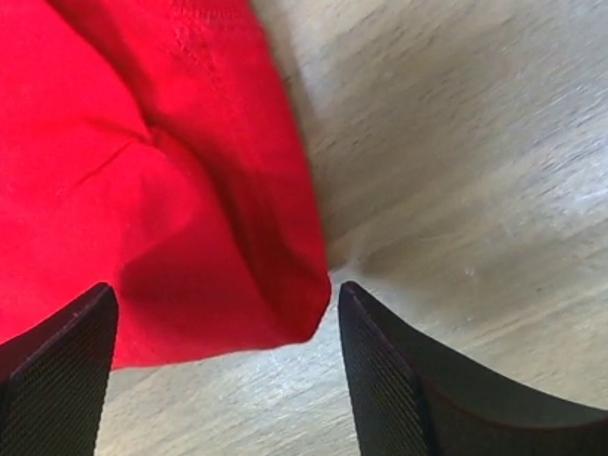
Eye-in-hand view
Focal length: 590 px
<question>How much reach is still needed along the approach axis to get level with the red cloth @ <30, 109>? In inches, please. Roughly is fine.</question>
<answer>Measured along the approach axis, the fingertips are short of the red cloth @ <30, 109> by 2 in.</answer>
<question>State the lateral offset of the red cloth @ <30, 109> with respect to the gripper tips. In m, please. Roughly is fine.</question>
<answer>To be in line with the red cloth @ <30, 109>, the fingertips should slide 0.06 m left.</answer>
